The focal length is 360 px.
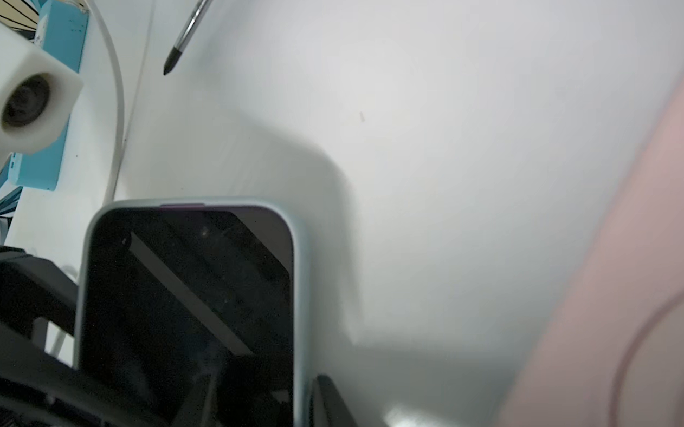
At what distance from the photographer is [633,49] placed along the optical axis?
7.4cm

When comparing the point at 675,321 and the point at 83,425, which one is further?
the point at 83,425

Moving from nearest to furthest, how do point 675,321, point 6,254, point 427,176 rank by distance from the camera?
point 675,321 → point 427,176 → point 6,254

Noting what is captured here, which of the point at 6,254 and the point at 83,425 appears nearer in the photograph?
the point at 83,425

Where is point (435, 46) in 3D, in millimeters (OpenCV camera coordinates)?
(22, -38, 93)

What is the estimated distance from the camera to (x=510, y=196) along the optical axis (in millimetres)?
84

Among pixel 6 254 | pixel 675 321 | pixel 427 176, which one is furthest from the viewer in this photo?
pixel 6 254

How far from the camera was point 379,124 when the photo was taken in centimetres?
10.1

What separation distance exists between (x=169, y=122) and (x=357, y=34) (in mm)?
113

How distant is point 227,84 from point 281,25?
3.3 centimetres

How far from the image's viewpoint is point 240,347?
0.098m

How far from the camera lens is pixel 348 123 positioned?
0.106 meters

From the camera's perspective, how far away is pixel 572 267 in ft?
0.258

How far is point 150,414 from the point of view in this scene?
100 mm

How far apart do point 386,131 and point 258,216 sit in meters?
0.040

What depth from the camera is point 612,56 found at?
7.6 centimetres

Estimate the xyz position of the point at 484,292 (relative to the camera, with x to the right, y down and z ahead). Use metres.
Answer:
(0.029, 0.015, 0.087)

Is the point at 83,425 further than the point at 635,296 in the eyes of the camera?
Yes

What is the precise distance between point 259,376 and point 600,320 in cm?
7.3

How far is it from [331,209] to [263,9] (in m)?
0.080

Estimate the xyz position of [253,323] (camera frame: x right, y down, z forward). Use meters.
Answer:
(-0.025, 0.028, 0.098)

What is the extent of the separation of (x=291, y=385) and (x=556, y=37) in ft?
0.305

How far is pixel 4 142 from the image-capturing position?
9.3cm
